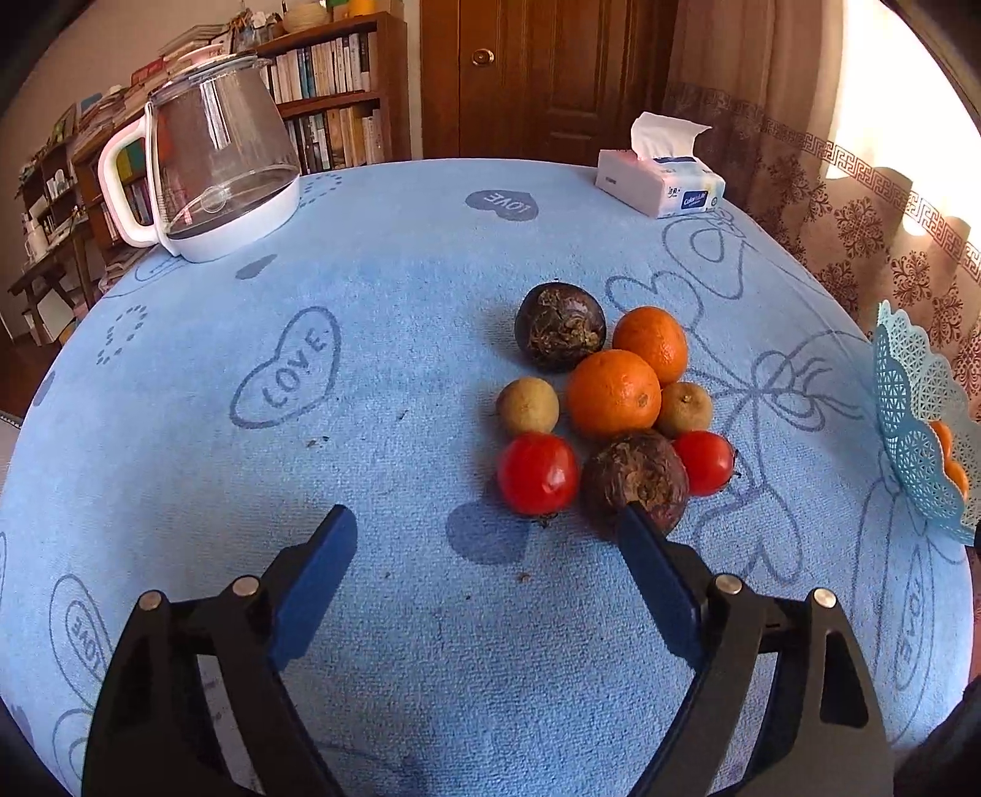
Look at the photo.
A gripper starting at the camera moves straight at a fixed speed. Which of the red tomato seen at column 536, row 469 or the tissue pack seen at column 662, row 186 takes more time to reach?
the tissue pack

If you resized a life-size image of the red tomato seen at column 536, row 469 to match the actual dimensions of the tissue pack seen at column 662, row 186, would you be enlarging it?
yes

Suppose someone stood far beyond both objects, looking straight back toward the camera. Which would be nearer to them, the dark passion fruit seen at column 560, row 325 or the tissue pack seen at column 662, row 186?
the tissue pack

If you read the image row by row starting at the bottom edge, which of the tissue pack seen at column 662, row 186 or the dark passion fruit seen at column 560, row 325 comes up first?
the dark passion fruit

